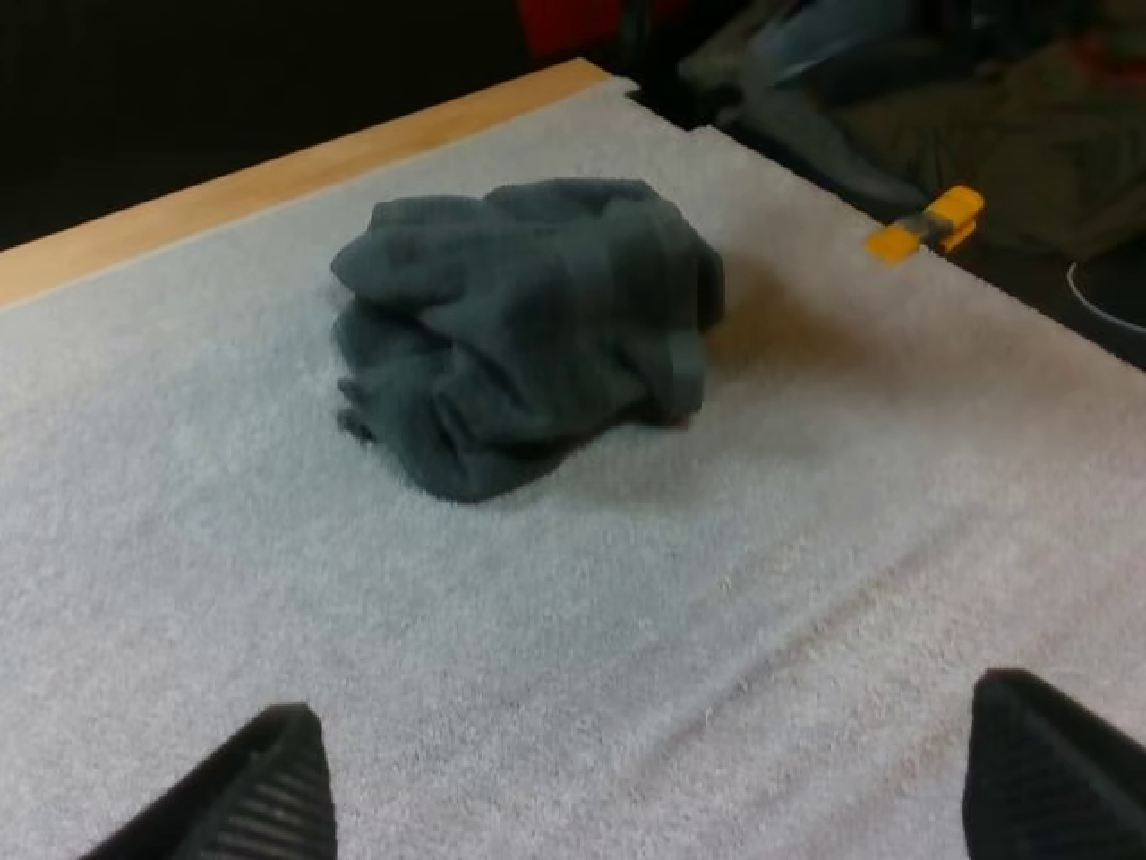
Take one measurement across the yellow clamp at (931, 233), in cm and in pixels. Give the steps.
Real size: about 2.9 cm
Edge pixels: (919, 213), (942, 252)
Size in the image = sqrt((942 - 919)^2 + (252 - 213)^2) = 45 px
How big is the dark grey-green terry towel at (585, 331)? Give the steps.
Real size: about 20.9 cm
Edge pixels: (346, 361), (722, 314)
Size in the image = sqrt((722 - 346)^2 + (361 - 314)^2) = 379 px
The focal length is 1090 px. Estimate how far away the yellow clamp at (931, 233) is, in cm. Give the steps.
Depth = focal length * real size / size in the image = 1090 * 2.9 / 45 = 70.2 cm
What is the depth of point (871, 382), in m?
0.595
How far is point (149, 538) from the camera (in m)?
0.453
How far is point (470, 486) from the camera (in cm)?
50.0
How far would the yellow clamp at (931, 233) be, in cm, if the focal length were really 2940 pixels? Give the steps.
Depth = focal length * real size / size in the image = 2940 * 2.9 / 45 = 189.5 cm
